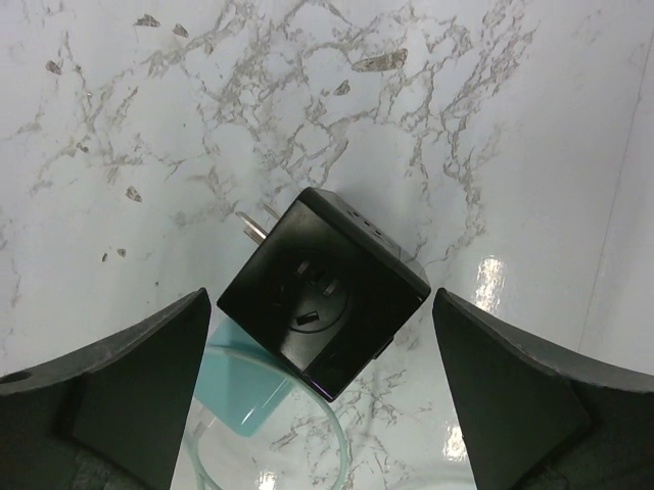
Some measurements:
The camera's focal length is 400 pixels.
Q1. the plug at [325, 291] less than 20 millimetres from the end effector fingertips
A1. Yep.

